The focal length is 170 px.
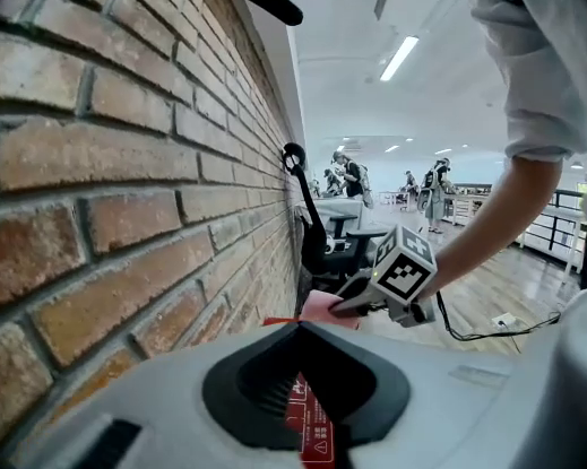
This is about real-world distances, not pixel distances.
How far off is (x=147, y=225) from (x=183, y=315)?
120 millimetres

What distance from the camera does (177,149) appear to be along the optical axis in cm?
19.0

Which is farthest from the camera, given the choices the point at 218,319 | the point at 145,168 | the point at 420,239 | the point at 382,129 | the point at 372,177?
the point at 372,177

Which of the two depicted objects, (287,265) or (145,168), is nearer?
(145,168)

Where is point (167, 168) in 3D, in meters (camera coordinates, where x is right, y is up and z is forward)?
(-0.154, 0.082, 0.176)

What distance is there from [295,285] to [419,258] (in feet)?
3.688

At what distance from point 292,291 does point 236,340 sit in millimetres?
1034

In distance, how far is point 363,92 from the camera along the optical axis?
8.925 ft

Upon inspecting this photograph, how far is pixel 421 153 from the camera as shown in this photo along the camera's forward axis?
12.856 ft

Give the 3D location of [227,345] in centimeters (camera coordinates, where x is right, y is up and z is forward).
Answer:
(-3.4, -5.7, 7.5)

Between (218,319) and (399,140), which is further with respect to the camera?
(399,140)

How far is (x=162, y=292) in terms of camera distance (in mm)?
157

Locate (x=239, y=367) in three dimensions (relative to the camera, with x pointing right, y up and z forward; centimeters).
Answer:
(-2.3, -5.5, 5.8)

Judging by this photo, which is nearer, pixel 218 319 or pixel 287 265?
pixel 218 319

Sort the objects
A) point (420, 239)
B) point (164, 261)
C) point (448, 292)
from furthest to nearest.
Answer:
point (448, 292) > point (420, 239) > point (164, 261)

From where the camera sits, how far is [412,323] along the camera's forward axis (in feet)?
0.775

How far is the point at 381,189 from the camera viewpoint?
4.945 metres

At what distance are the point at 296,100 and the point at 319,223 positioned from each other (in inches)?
31.22

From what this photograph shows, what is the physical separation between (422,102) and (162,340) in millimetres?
4880

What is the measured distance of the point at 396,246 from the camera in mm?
196

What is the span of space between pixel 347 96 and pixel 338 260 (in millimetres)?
3535

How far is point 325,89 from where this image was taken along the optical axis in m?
2.777

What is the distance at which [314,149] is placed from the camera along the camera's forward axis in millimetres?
4202
